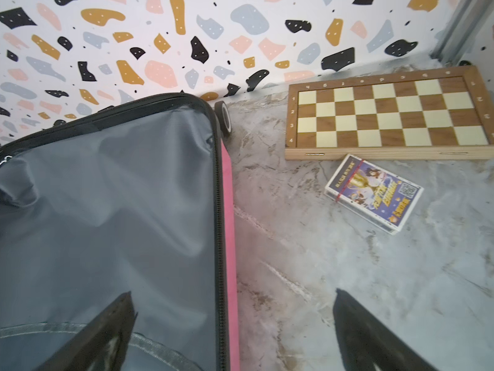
Say whether the chessboard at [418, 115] is less than 24 centimeters from the pincer tips. Return JSON.
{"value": false}

